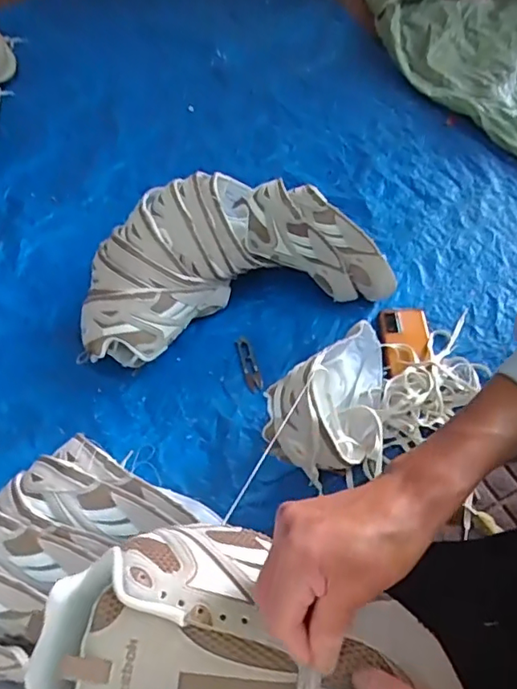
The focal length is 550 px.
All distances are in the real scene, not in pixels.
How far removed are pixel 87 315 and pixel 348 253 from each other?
1.333 ft

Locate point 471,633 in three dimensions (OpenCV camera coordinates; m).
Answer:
(0.152, 0.206, 0.387)

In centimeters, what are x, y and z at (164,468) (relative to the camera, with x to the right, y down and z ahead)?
(-13.2, 17.3, 76.8)

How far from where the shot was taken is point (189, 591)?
31.7 centimetres

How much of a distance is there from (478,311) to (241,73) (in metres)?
0.86

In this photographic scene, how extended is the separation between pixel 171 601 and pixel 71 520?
1.046ft

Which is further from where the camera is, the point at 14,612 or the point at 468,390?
the point at 468,390

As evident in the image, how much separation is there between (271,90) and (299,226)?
595mm

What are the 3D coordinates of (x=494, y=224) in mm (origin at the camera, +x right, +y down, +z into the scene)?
(443, -225, 1023)

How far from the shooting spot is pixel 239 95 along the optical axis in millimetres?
1258

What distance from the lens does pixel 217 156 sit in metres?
1.20

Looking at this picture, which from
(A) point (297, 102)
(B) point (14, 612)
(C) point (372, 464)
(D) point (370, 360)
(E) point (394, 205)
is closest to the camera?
(B) point (14, 612)

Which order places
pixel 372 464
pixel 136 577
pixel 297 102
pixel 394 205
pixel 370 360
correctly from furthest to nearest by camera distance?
pixel 297 102, pixel 394 205, pixel 370 360, pixel 372 464, pixel 136 577

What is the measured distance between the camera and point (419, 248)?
99.4cm

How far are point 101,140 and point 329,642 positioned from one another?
1.16 meters

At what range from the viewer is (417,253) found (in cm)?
98.7

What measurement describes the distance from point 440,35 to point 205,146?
626 millimetres

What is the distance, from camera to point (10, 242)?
1049 millimetres

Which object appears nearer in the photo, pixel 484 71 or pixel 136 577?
pixel 136 577

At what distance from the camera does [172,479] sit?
75.7cm

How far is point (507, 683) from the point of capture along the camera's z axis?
0.37 metres

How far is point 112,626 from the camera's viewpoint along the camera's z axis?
307mm

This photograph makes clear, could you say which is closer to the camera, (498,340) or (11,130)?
(498,340)
